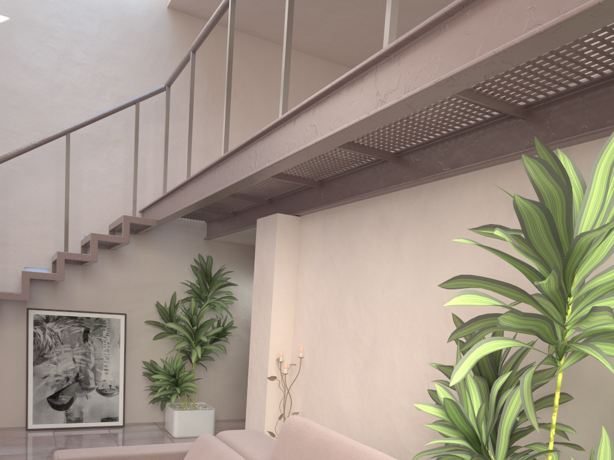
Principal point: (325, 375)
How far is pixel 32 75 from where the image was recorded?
16.4ft

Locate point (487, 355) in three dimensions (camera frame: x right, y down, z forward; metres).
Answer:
(0.56, -0.07, 1.87)

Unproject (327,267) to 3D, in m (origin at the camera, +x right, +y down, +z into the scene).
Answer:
(0.01, -0.72, 3.64)

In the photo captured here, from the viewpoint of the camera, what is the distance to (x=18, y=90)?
497cm

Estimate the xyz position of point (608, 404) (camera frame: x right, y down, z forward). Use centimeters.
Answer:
(98, 10, 189)

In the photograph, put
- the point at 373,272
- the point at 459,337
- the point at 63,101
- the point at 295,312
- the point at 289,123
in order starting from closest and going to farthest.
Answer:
the point at 459,337
the point at 289,123
the point at 373,272
the point at 295,312
the point at 63,101

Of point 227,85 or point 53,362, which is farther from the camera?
point 53,362

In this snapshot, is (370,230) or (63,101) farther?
(63,101)

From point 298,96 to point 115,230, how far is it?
267 cm

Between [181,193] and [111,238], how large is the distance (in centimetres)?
90

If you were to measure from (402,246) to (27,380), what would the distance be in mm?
4034

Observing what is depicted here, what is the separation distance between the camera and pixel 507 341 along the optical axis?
4.67 feet

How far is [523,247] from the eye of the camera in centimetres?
143

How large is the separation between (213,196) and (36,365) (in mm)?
2902

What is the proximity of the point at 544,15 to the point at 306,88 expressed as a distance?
5636 mm

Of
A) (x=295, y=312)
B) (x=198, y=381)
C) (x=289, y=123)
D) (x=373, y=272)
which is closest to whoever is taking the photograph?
(x=289, y=123)

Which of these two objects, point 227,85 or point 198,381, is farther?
point 198,381

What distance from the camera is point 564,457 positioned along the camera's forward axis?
6.69 feet

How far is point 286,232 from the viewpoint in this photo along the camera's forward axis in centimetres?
395

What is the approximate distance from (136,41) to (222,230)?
79.8 inches

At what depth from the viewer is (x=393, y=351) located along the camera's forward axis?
2.98 m

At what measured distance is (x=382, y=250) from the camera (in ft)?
10.1

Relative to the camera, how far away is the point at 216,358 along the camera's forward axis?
6226mm
